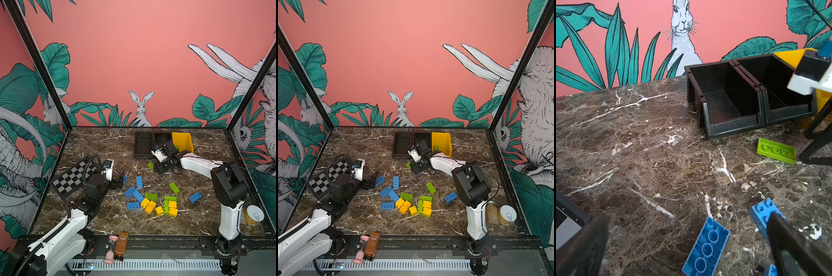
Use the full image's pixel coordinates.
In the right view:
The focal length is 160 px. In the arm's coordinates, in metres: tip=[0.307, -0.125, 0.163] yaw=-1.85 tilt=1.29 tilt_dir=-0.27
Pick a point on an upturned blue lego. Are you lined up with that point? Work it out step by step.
Upturned blue lego: pixel (705, 249)
Going straight down, the gripper lands at: (686, 268)
Gap right in the image ~ 0.023 m
Gap up in the image ~ 0.016 m
Image right, in the arm's axes = (cos(yaw), sin(yaw)) = (cos(-1.85), sin(-1.85)) = (-0.276, -0.961)
Image up, in the arm's axes = (-sin(yaw), cos(yaw)) = (0.961, -0.276)
Move = gap right * image right + gap up * image up = 0.023 * (-0.276, -0.961) + 0.016 * (0.961, -0.276) = (0.009, -0.027) m
Goal = tip + move = (0.307, -0.125) + (0.009, -0.027) = (0.316, -0.152) m
Distance to move = sqrt(0.009**2 + (-0.027)**2) = 0.028 m
Lined up (within 0.02 m)? 0.028 >= 0.02, so no
